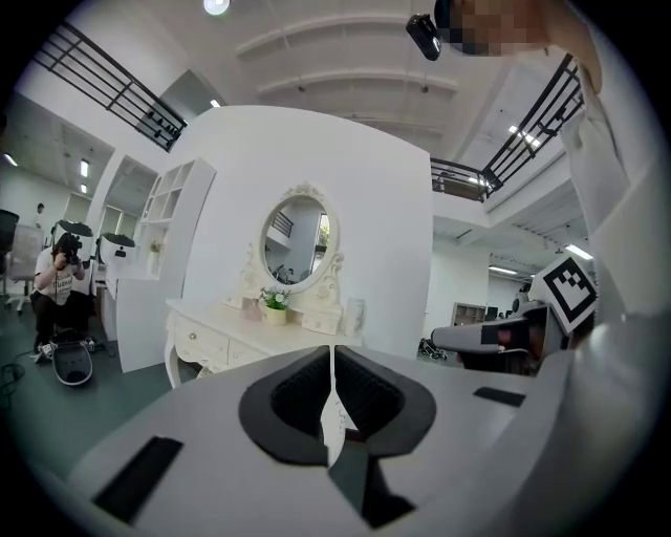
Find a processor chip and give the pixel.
The camera can't see the processor chip from here.
table visible? Reply YES or NO.
YES
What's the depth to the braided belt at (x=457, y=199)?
The camera can't see the braided belt from here.
